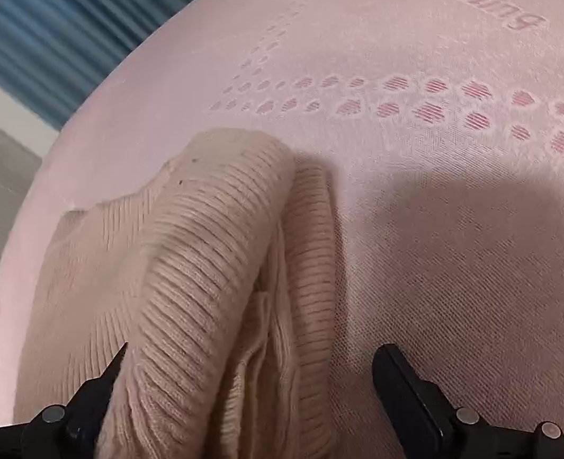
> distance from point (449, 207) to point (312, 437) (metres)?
0.096 m
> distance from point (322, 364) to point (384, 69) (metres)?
0.171 m
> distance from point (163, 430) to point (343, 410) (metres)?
0.059 m
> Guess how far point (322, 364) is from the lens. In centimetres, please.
10.6 cm
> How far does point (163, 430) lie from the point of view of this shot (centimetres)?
6.8 cm
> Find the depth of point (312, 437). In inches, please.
3.6 in
